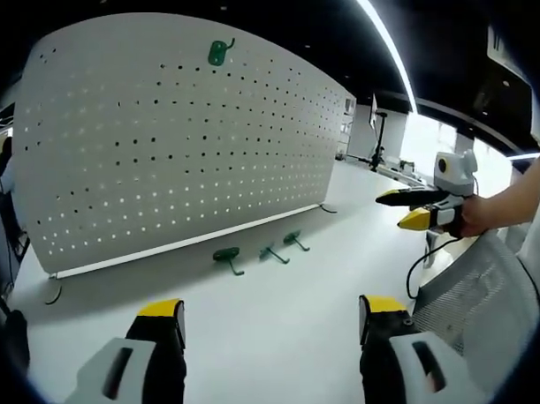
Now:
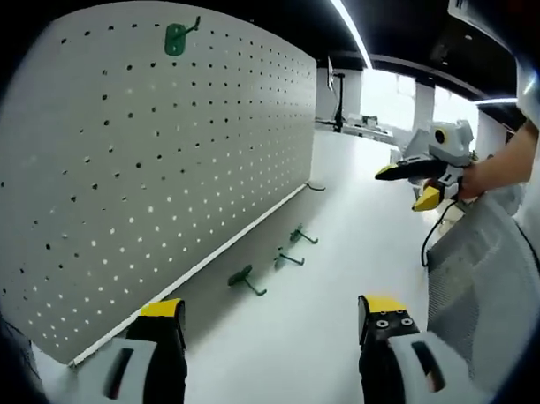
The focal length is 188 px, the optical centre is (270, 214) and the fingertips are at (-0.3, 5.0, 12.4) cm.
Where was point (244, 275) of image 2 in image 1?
[230, 255]
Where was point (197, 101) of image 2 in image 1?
[227, 104]
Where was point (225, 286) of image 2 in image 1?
[210, 259]
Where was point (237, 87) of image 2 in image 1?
[263, 100]
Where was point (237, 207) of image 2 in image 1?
[243, 201]
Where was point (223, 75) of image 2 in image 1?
[252, 87]
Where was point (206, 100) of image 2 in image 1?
[235, 105]
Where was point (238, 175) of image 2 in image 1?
[252, 174]
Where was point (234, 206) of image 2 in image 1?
[241, 199]
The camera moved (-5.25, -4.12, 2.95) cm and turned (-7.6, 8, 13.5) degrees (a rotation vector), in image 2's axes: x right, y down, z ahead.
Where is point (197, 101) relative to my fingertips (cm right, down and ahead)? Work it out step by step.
Same point in image 1: (227, 104)
Lens distortion: noticeable, but triangulation still works here
Corrected for the turn = (227, 104) rotated by (7.6, -8, -13.5) degrees = (161, 79)
Disparity in x = 161 - 197 = -36 px
Pixels from centre = 161 - 270 = -109 px
Depth = (focal length * move right - pixels from centre * move ahead) / disparity = (188 * (-5.25) - (-109) * 2.95) / (-36) = (-987 - (-321.55)) / (-36) = -665.45 / (-36) = 18.5 cm
Right of the camera ~ -8.8 cm
Down from the camera ~ -13.6 cm
From the fingertips = (right, down, depth) - fingertips = (-8.8, -13.6, 18.5) - (-0.3, 5.0, 12.4) = (-8.5, -18.6, 6.1) cm
Between the fingers? no
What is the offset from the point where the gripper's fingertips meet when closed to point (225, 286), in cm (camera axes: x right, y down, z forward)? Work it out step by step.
Same point in image 1: (210, 259)
Lens distortion: small
Corrected for the turn = (210, 259) rotated by (7.6, -8, -13.5) degrees = (192, 251)
Disparity in y = 251 - 286 = -35 px
Pixels from centre = 251 - 214 = 37 px
Depth = (focal length * move down - pixels from centre * move ahead) / disparity = (188 * (-4.12) - 37 * 2.95) / (-35) = (-774.56 - 109.15) / (-35) = -883.71 / (-35) = 25.2 cm
Right of the camera ~ -6.5 cm
Down from the camera ~ 10.5 cm
From the fingertips = (right, down, depth) - fingertips = (-6.5, 10.5, 25.2) - (-0.3, 5.0, 12.4) = (-6.2, 5.5, 12.8) cm
Between the fingers? no
